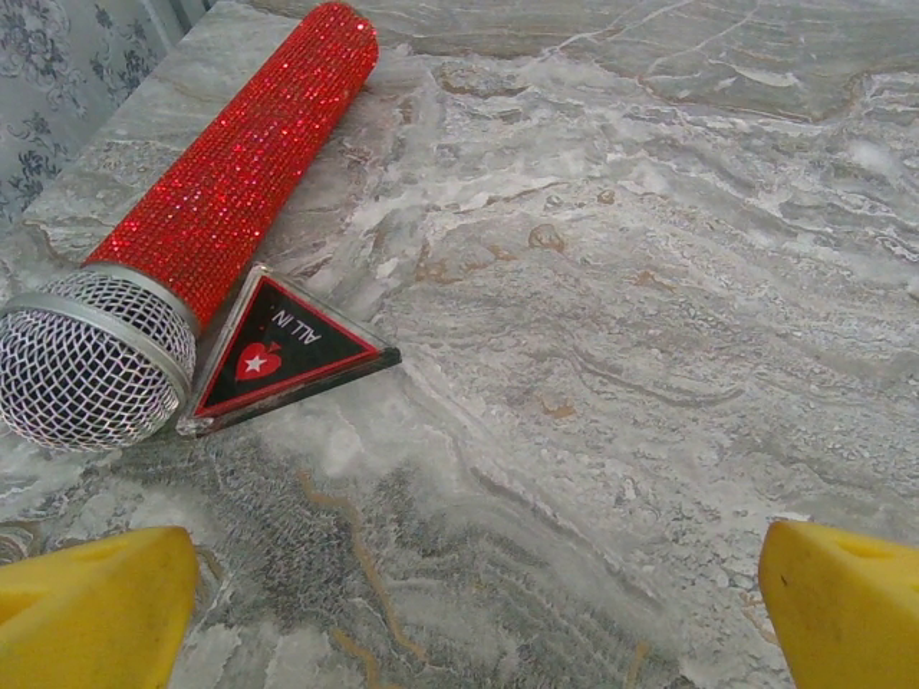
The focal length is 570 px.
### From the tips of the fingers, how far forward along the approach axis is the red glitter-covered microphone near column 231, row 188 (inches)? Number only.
5.1

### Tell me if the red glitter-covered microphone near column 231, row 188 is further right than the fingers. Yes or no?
No.

